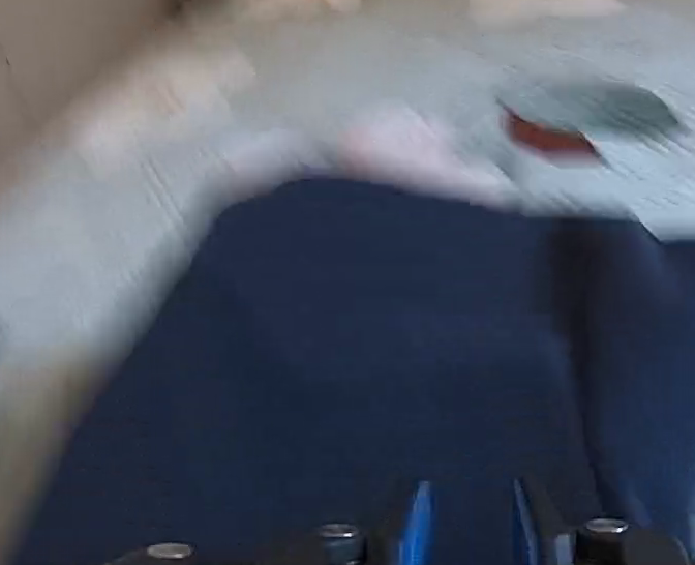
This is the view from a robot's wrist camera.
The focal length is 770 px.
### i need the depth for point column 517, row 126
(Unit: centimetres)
Depth: 53.7cm.

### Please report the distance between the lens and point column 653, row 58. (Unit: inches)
Approximately 22.8in.

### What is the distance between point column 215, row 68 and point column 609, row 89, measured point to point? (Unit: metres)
Best guess: 0.434m.

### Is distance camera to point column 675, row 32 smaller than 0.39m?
No.

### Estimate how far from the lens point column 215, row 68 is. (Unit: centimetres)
The depth is 80.3cm.

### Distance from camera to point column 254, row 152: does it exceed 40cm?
Yes.

